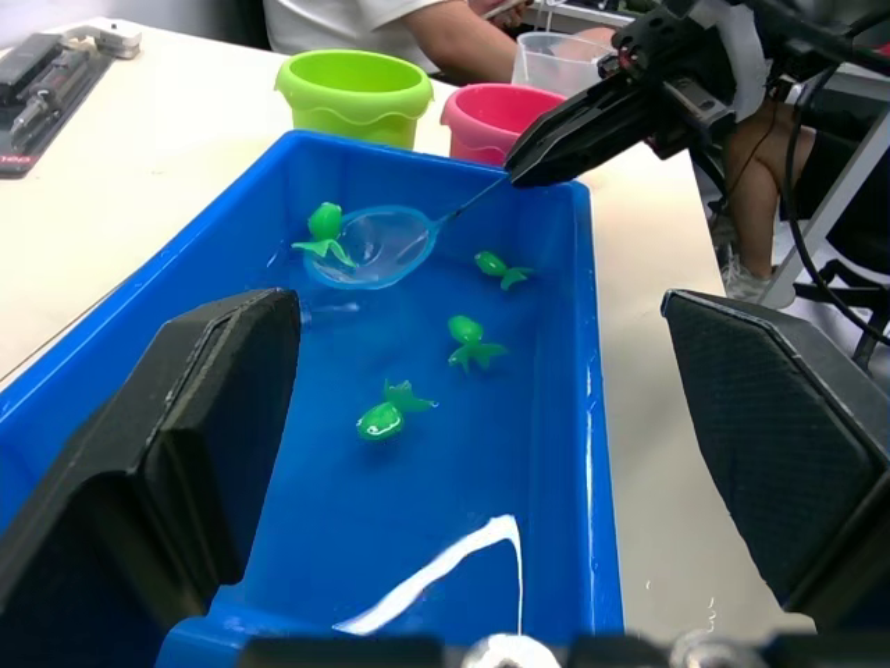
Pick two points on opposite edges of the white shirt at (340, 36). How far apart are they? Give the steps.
Real size ≈ 22.9 cm
Opposite edges: (270, 36), (412, 36)
Apparent size = 412 − 270 = 142 px
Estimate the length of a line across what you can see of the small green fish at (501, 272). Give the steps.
Real size ≈ 3.0 cm
Opposite edges: (476, 262), (520, 281)
Apparent size = √((520 − 476)² + (281 − 262)²) = 48 px
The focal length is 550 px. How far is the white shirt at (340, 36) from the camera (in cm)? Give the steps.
Distance = focal length × real size / apparent size = 550 × 22.9 / 142 = 88.7 cm
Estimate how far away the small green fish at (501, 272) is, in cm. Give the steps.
Distance = focal length × real size / apparent size = 550 × 3.0 / 48 = 34.4 cm
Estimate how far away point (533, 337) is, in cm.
31.4
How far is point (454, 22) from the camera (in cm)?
81.6
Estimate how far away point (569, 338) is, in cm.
23.4
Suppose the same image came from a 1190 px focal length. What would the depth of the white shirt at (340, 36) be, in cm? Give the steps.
Distance = focal length × real size / apparent size = 1190 × 22.9 / 142 = 191.9 cm
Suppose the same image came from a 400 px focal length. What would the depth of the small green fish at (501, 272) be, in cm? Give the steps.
Distance = focal length × real size / apparent size = 400 × 3.0 / 48 = 25.0 cm
